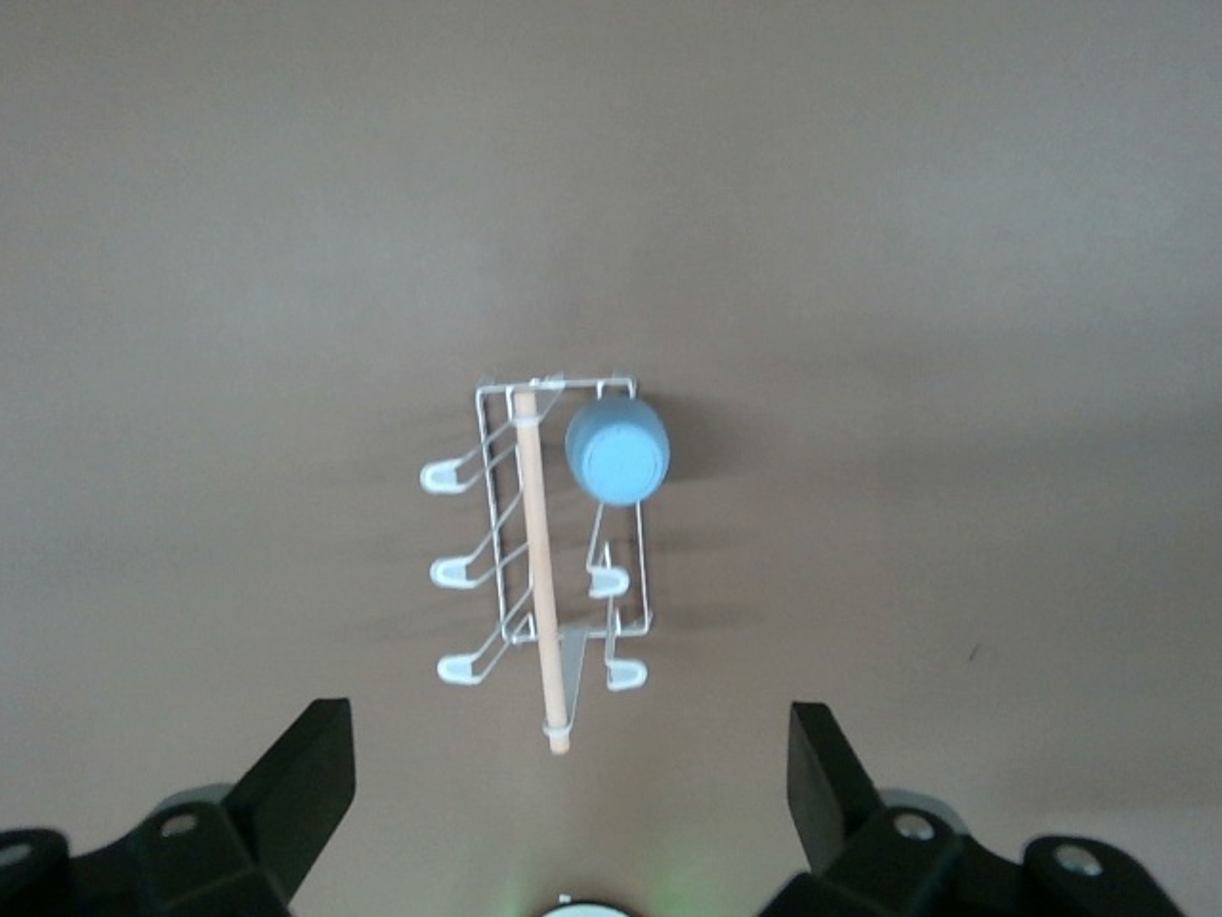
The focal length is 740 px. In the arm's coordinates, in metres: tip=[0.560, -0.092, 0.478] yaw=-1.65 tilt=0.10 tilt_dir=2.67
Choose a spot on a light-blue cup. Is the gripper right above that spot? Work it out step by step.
Light-blue cup: at (619, 446)
Where the gripper would land: (619, 475)
Error right in the image ≈ 0.000 m
Error up in the image ≈ 0.019 m
Image right, in the arm's axes = (cos(yaw), sin(yaw)) = (cos(-1.65), sin(-1.65)) = (-0.079, -0.997)
Image up, in the arm's axes = (-sin(yaw), cos(yaw)) = (0.997, -0.079)
Move = error right * image right + error up * image up = 0.000 * (-0.079, -0.997) + 0.019 * (0.997, -0.079) = (0.019, -0.002) m
New position = tip + move = (0.560, -0.092) + (0.019, -0.002) = (0.579, -0.094) m
Length of the move = sqrt(0.019^2 + (-0.002)^2) = 0.019 m
Lined up (within 0.02 m)? 0.019 < 0.02, so yes
